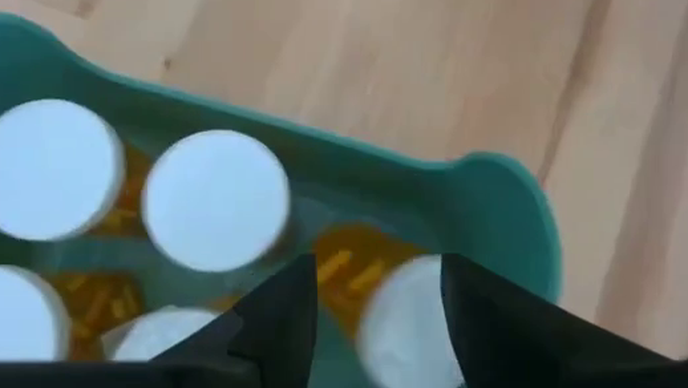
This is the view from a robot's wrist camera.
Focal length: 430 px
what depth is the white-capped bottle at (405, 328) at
12.5 centimeters.
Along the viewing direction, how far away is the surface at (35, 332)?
12.0 centimeters.
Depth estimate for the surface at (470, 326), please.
8.7 centimeters.
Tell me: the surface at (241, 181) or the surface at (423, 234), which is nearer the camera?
The surface at (241, 181).
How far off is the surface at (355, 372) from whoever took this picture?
18.9 centimeters.
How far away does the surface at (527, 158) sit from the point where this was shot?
20.9 centimeters.
